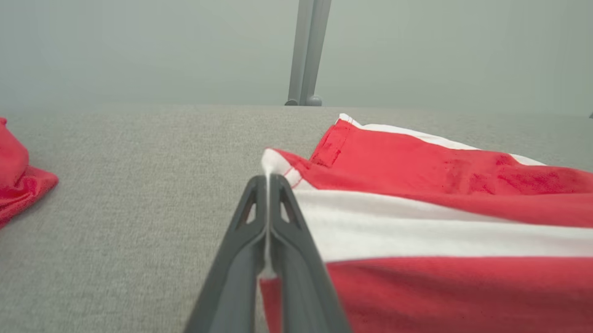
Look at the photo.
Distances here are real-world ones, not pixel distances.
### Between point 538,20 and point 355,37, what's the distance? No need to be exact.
45 centimeters

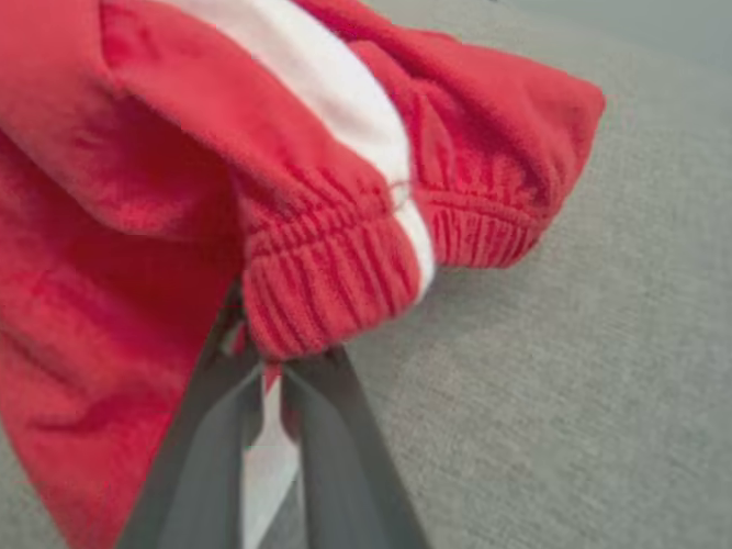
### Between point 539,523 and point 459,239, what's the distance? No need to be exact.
7 centimeters

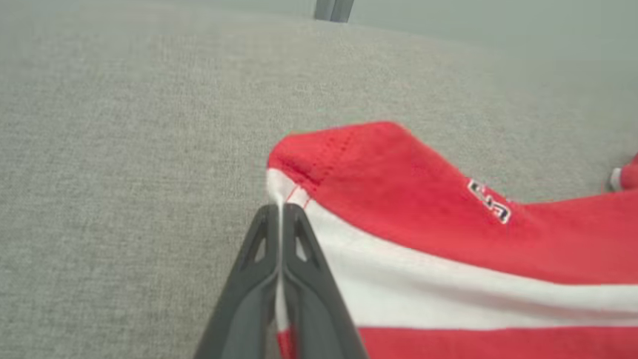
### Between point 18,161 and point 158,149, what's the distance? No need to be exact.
6 centimeters

